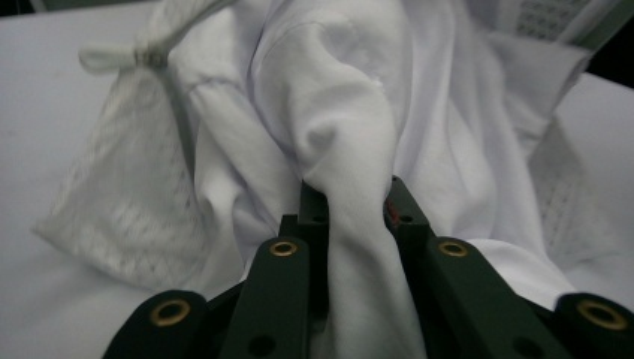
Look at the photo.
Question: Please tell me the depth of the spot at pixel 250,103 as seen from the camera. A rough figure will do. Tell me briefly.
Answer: 117 mm from the camera.

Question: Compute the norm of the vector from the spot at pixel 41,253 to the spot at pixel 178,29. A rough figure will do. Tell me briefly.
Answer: I get 116 mm.

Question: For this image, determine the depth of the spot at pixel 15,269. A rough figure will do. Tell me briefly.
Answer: 136 mm from the camera.

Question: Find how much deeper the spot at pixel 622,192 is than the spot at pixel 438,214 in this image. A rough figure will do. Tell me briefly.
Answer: It's 95 mm farther away.

